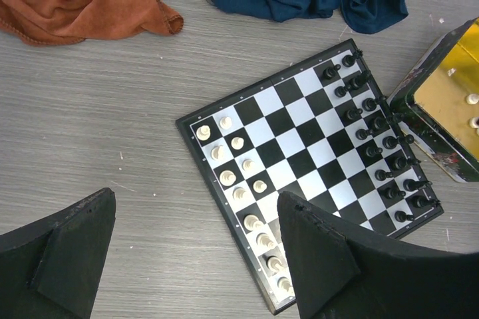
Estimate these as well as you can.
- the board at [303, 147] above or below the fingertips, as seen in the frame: above
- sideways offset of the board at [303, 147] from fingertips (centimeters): right by 14.1
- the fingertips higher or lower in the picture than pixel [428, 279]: higher
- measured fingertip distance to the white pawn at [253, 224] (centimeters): 20.4
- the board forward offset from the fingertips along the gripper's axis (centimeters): 18.0
